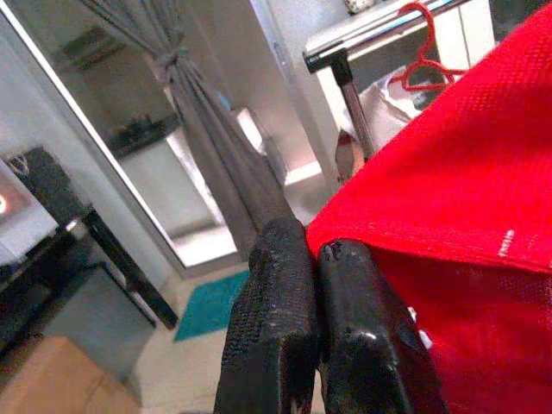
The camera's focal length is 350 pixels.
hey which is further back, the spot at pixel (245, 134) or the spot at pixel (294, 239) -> spot at pixel (245, 134)
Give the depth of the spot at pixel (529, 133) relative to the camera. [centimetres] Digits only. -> 7.5
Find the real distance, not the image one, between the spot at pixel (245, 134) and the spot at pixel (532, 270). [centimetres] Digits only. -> 126.1
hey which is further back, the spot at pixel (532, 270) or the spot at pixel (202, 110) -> spot at pixel (202, 110)
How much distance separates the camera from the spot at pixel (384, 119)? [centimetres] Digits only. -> 55.2
